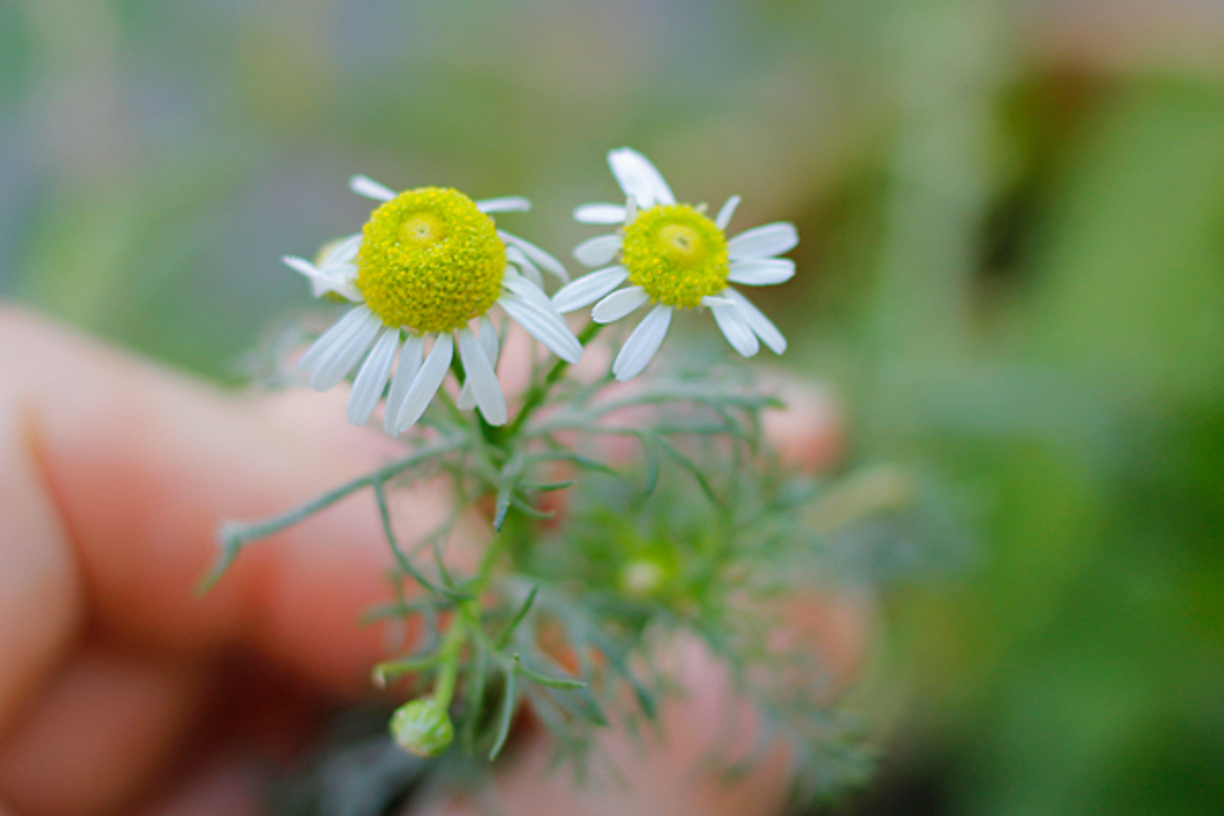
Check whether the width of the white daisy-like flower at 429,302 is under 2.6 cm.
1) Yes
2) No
1
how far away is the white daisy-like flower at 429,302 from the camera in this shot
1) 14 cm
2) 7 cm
2
